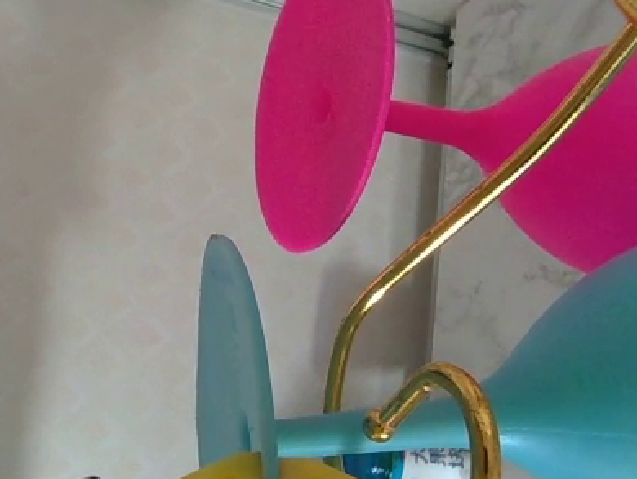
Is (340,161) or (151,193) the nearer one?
(340,161)

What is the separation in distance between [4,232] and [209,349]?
0.566 m

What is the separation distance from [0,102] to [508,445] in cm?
64.6

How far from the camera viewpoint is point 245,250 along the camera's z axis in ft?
2.373

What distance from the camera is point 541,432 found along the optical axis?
122mm

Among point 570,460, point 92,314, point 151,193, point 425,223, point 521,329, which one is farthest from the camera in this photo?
point 425,223

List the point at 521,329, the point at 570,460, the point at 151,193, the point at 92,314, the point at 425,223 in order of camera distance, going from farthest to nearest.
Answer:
the point at 425,223
the point at 151,193
the point at 92,314
the point at 521,329
the point at 570,460

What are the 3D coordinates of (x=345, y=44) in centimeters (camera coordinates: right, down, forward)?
(0.6, -4.3, 14.3)

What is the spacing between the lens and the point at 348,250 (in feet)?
2.549

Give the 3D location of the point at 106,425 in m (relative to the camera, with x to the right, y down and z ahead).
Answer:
(-0.215, 0.190, 0.637)

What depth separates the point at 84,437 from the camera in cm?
62.6

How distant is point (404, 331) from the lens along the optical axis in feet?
2.602

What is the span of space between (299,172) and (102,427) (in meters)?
0.562

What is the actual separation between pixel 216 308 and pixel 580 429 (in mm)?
71

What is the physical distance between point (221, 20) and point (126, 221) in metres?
0.263

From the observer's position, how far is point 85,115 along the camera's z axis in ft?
2.185

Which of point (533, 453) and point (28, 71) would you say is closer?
point (533, 453)

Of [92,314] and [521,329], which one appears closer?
[521,329]

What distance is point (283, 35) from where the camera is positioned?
0.582 ft

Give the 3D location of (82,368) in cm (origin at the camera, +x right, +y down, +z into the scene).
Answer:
(-23.9, 13.1, 63.3)

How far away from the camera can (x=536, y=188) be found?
0.625 feet

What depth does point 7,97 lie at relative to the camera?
2.081 ft

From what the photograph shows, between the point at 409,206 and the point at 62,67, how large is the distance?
0.438m
